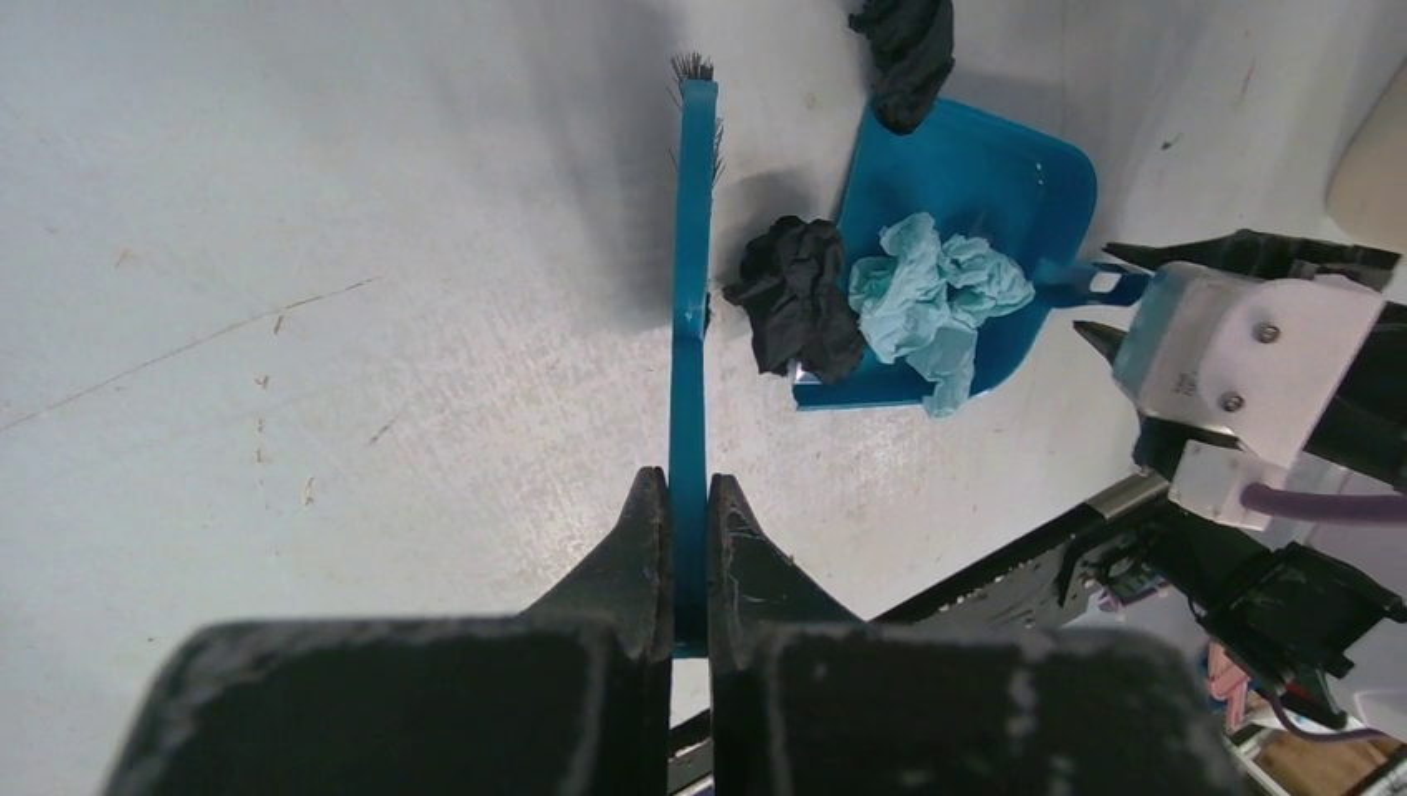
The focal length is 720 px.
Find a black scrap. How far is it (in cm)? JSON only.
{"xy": [788, 297], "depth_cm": 25.0}
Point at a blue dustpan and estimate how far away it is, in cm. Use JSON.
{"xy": [984, 173], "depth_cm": 28.8}
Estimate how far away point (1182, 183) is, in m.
0.350
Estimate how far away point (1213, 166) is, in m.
0.354
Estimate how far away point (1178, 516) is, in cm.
52.7
